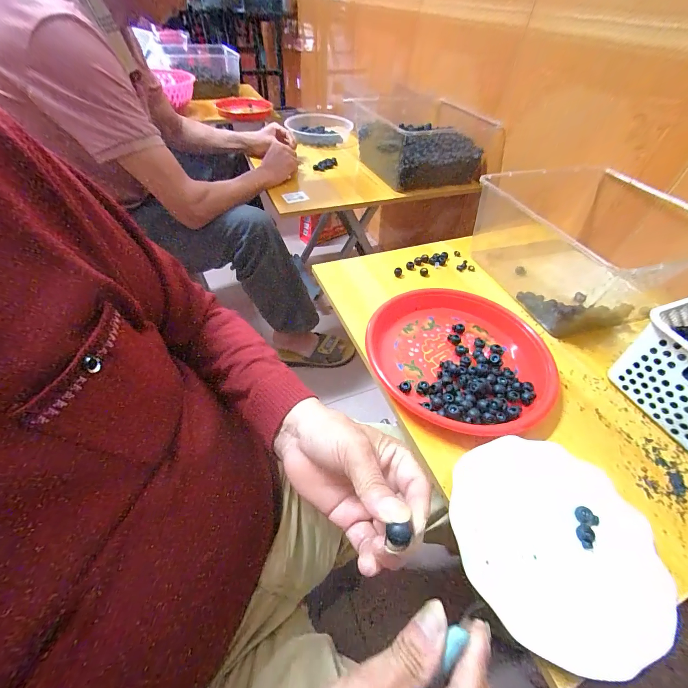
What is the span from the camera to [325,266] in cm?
58.8

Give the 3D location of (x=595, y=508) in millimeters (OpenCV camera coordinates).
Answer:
(256, 167, 322)

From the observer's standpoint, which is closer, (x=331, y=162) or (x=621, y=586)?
(x=621, y=586)

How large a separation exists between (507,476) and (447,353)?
17.7cm

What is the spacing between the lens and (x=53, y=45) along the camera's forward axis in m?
0.469

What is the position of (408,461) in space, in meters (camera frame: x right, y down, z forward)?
(0.048, 0.088, 0.237)

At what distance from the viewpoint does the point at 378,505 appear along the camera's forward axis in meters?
0.196

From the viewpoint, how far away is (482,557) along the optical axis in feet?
0.953

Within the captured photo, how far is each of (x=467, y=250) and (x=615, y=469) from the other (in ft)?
1.536

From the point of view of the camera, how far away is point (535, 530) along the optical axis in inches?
12.37

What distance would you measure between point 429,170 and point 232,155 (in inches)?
22.95

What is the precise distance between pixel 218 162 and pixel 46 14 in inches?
19.05

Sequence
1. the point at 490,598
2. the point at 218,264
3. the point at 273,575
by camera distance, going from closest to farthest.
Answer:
the point at 490,598
the point at 273,575
the point at 218,264

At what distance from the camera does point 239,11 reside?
161.9 centimetres

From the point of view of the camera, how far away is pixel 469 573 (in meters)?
0.280

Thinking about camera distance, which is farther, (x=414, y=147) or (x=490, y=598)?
(x=414, y=147)

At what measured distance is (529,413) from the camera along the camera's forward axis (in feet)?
1.245

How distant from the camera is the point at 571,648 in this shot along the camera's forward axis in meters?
0.247

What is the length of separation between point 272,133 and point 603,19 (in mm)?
764

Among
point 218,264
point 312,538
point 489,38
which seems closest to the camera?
point 312,538

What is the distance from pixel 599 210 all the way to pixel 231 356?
0.772m

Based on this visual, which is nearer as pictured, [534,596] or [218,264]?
[534,596]

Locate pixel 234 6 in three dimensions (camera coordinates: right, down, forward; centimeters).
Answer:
(-55.1, -169.8, 159.1)
